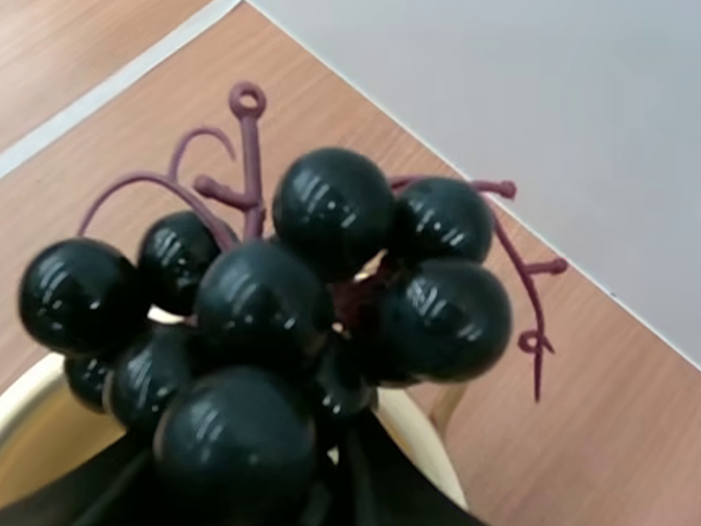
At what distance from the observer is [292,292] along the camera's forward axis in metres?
0.10

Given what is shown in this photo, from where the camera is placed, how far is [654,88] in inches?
10.18

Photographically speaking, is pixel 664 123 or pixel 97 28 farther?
pixel 97 28

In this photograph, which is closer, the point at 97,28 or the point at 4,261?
the point at 4,261

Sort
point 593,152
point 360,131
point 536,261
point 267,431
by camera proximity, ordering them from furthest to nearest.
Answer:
point 360,131 > point 536,261 > point 593,152 > point 267,431

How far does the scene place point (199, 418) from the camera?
0.09 metres

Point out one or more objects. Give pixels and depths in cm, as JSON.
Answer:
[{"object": "grapes", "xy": [279, 308], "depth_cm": 9.5}]

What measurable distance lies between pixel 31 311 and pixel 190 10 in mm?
297

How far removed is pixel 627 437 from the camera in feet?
0.90

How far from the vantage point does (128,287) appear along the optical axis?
0.352 feet

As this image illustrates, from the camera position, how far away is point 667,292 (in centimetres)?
28.5

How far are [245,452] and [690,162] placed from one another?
245 mm

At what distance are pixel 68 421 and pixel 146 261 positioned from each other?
0.384ft

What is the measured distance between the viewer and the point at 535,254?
307 mm

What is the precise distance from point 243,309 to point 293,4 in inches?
11.42

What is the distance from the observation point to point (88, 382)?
0.370ft

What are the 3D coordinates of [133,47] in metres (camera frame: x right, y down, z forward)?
(-0.120, -0.119, 0.342)

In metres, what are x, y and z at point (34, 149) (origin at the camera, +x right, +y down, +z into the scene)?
(-0.160, -0.058, 0.314)
